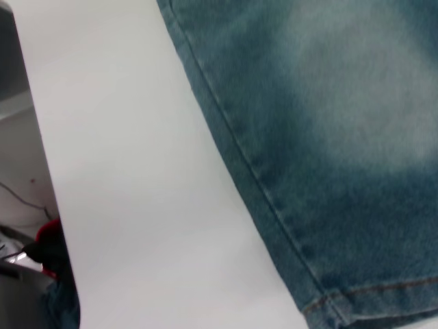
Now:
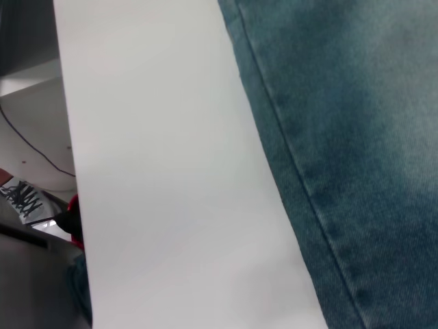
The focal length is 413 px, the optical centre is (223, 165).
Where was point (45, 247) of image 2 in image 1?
[17, 277]
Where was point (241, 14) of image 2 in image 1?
[187, 39]
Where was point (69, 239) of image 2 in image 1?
[40, 269]
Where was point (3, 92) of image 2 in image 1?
out of view
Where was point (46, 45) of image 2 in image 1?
[6, 83]
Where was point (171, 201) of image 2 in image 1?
[142, 197]
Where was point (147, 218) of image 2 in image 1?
[123, 214]
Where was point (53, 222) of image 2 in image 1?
[23, 255]
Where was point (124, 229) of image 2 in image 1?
[103, 226]
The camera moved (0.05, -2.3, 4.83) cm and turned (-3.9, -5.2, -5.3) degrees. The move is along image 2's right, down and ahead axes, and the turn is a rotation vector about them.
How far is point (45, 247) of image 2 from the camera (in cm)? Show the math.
Same point in image 1: (17, 277)
Lens distortion: small
Without the rotation = (17, 277) rotated by (3.9, 5.2, 5.3) degrees = (57, 227)
Parallax in y = 227 - 247 = -20 px
Pixels from centre = 227 - 165 = 62 px
Depth = (focal length * move down - pixels from centre * move ahead) / parallax = (413 * (-2.3) - 62 * 4.83) / (-20) = (-949.9 - 299.46) / (-20) = -1249.36 / (-20) = 62.5 cm
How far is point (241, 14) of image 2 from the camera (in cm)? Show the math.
Same point in image 1: (187, 39)
Lens distortion: small
Without the rotation = (187, 39) rotated by (3.9, 5.2, 5.3) degrees = (237, 7)
Parallax in y = 7 - 14 = -7 px, too small to triangulate
Depth ≈ 28.9 cm
